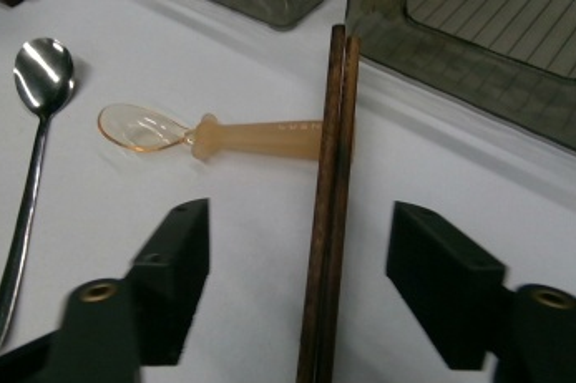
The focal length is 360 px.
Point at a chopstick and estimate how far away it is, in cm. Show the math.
Location: (319, 330)
Edges: (313, 210), (345, 213)
Span in pixels = √((345 − 313)² + (213 − 210)²) = 32 px
True span ≈ 1.2 cm
Distance from the camera = focal length × true span ÷ span in pixels = 360 × 1.2 ÷ 32 = 13.5 cm
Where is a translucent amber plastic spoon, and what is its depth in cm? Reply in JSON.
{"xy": [145, 131], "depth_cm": 19.8}
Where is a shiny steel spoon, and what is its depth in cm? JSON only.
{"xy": [42, 70], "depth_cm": 21.5}
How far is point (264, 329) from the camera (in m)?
0.137
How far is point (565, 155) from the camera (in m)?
0.163
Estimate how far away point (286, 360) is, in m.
0.131
